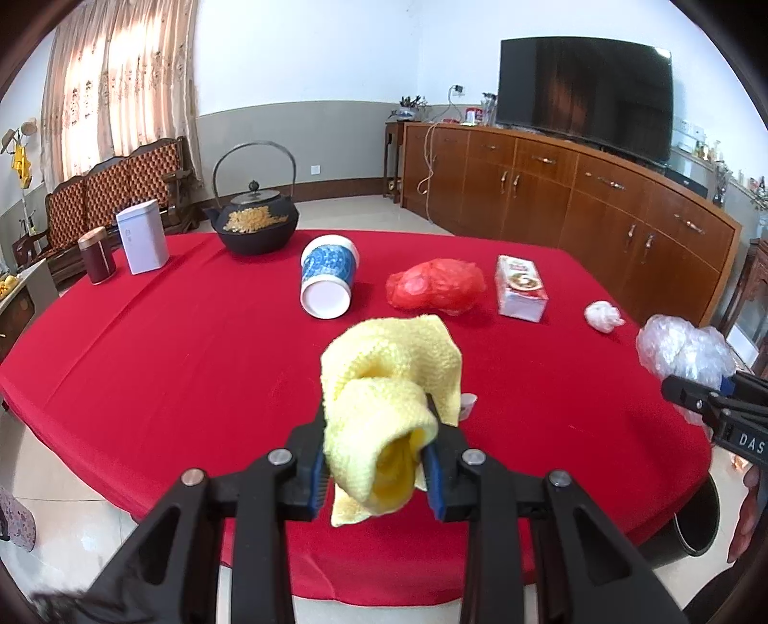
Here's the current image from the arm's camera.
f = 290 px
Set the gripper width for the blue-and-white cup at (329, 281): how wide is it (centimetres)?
5.7 centimetres
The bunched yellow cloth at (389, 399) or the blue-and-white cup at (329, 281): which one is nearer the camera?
the bunched yellow cloth
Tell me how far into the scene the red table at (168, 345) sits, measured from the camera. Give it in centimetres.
27.0 centimetres
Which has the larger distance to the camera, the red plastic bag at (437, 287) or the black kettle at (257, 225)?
the black kettle
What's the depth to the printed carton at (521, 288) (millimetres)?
321 millimetres
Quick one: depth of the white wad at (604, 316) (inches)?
11.5 inches
